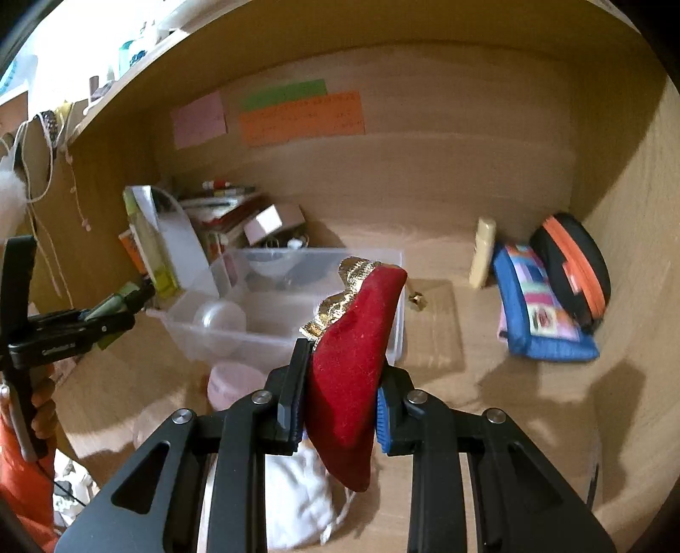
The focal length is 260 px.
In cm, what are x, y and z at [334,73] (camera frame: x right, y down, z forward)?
(-0.3, -29.1, 27.9)

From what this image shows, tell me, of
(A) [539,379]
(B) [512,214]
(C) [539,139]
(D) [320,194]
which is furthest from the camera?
(D) [320,194]

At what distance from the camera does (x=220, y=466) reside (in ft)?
0.150

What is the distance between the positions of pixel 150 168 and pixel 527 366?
29.38 inches

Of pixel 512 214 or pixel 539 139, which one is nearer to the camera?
pixel 539 139

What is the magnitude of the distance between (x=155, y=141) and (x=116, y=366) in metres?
0.463

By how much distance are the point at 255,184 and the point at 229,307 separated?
9.50 inches

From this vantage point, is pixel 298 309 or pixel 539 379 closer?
pixel 539 379

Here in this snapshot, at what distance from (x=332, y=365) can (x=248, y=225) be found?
0.349m

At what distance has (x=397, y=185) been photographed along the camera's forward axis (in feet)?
1.164

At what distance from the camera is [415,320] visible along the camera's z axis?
319 mm

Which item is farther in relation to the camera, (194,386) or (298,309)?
(298,309)

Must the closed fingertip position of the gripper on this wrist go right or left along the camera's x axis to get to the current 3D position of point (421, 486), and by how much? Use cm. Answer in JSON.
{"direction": "right", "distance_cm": 1.8}

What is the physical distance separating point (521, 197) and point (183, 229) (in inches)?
19.79

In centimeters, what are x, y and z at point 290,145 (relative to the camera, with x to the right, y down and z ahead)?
(-7.1, -21.5, 36.4)

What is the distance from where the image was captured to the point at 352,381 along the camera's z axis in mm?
86

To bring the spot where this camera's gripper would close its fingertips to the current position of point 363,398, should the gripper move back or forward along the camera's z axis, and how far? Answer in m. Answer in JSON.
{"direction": "back", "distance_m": 0.047}

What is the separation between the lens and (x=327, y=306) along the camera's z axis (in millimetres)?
121

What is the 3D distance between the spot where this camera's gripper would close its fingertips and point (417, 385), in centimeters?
15.7

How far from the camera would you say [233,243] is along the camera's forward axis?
0.388 metres

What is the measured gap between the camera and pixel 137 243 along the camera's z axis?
0.359 m

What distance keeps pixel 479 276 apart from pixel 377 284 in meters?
0.293

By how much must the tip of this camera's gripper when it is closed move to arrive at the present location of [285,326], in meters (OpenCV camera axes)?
(-0.067, 0.020, 0.207)

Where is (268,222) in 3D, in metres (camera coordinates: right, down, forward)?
(-0.100, -0.090, 0.373)

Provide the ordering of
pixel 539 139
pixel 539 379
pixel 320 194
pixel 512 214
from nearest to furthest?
pixel 539 379, pixel 539 139, pixel 512 214, pixel 320 194

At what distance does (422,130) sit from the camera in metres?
0.296

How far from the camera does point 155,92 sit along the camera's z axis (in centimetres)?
30.5
